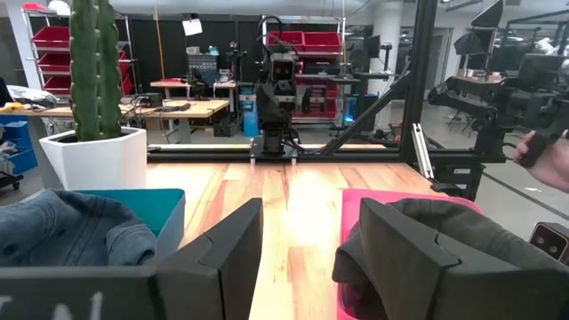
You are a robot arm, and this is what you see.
How far must the arm move sideways so the gripper is aligned with the blue bin at (156, 204)? Use a full sentence. Centering the tool tip on the blue bin at (156, 204) calls for a sideways translation of 21.3 cm left.
What is the distance between the camera and the blue bin at (156, 204)? Use a full sentence. The camera sees the blue bin at (156, 204) at a depth of 44.5 cm.
